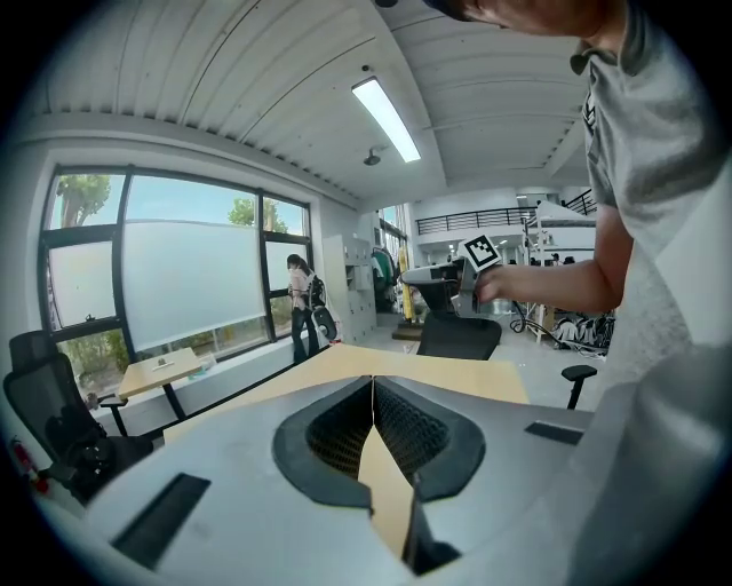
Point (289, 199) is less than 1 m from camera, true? Nope.
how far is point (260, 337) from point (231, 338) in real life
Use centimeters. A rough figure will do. 43 cm.
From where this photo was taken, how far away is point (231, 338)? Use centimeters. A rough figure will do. 186 cm.
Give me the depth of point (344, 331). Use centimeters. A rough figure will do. 285 cm.
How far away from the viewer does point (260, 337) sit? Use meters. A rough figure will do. 2.24 m.
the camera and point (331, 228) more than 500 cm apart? Nope.
